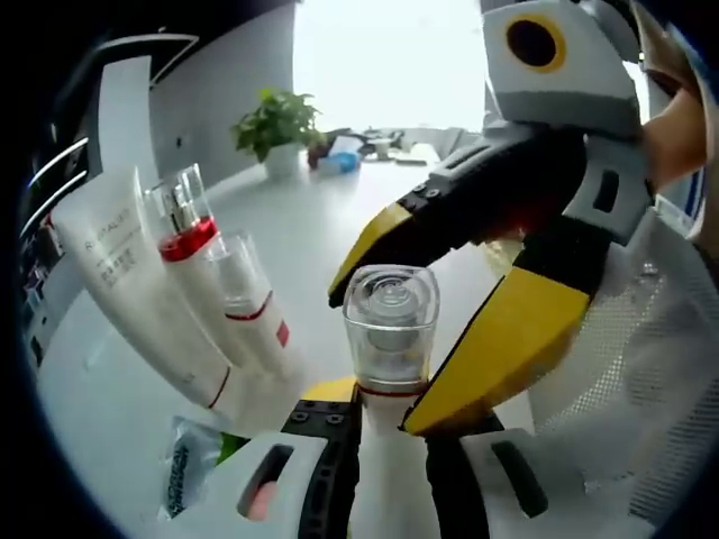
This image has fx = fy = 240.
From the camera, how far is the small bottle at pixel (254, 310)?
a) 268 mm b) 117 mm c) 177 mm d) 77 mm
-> b
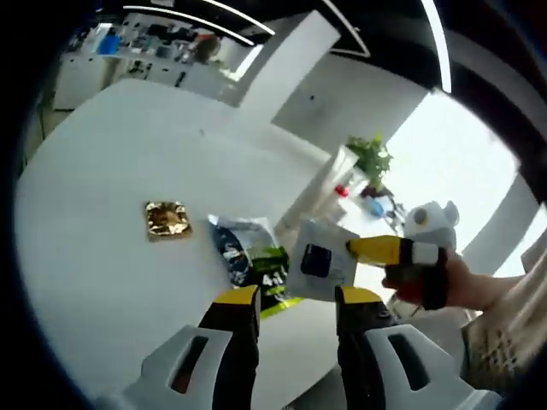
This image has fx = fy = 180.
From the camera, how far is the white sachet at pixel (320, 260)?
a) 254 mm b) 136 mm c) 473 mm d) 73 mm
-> b
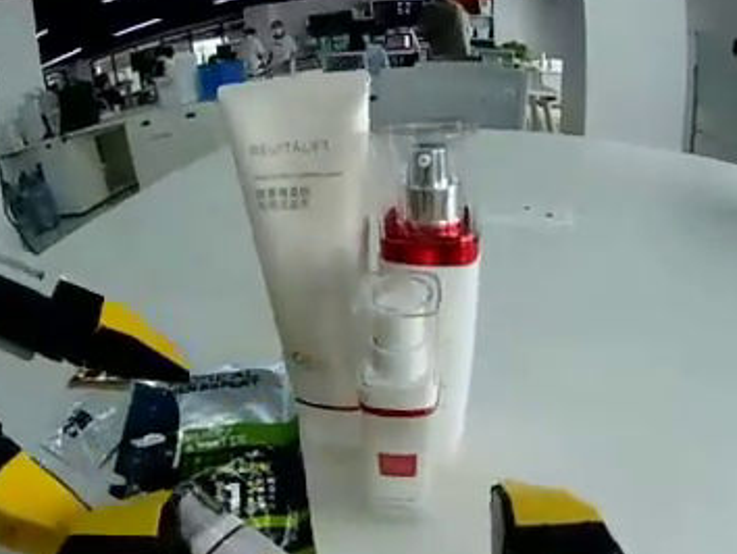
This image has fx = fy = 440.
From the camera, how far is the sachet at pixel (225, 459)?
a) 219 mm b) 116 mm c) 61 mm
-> a
